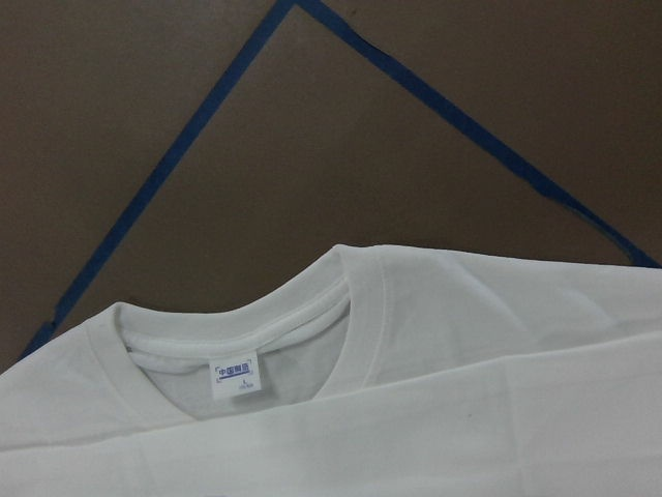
- Estimate depth: the spot at pixel x=295, y=345. Answer in inches. Number only.
= 11.7
- Please tell me the depth of the spot at pixel x=391, y=249 as seen from the camera. Answer in inches. Number only.
= 11.3
- Q: distance between the spot at pixel x=301, y=451 and the spot at pixel x=295, y=345 in inches? Number only.
= 2.6
- How far does the camera sit from the spot at pixel x=233, y=273 in inches? Number only.
= 11.8
- Camera distance of the spot at pixel x=599, y=474 in inches? Number only.
= 10.9
- I'm checking: the spot at pixel x=69, y=187 further than 17 in from the camera? (yes/no)
= no
- I'm wondering how far the spot at pixel x=69, y=187 is from the spot at pixel x=599, y=474. Answer in inches. Number only.
= 14.6
